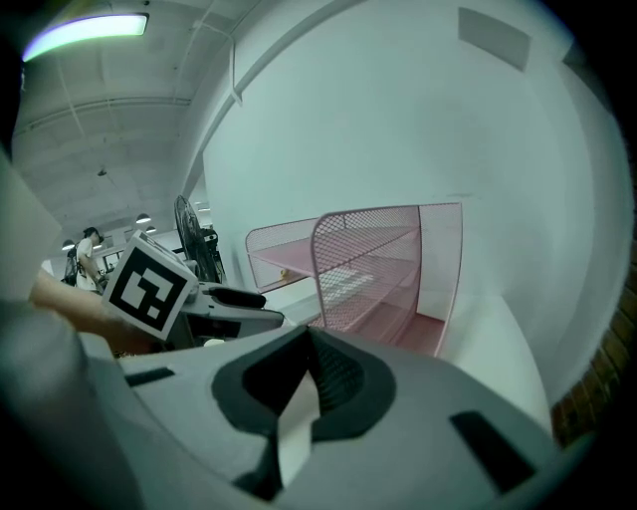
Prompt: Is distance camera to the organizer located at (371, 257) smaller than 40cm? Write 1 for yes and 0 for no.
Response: 1

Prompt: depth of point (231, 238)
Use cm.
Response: Roughly 127.4cm from the viewpoint.

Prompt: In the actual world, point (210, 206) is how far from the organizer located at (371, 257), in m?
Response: About 1.879m, straight-line.

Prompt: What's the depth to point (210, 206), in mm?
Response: Around 1469mm.

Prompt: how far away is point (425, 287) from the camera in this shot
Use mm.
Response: Its depth is about 313mm.

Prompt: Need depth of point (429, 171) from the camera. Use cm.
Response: It's 34.2cm away.

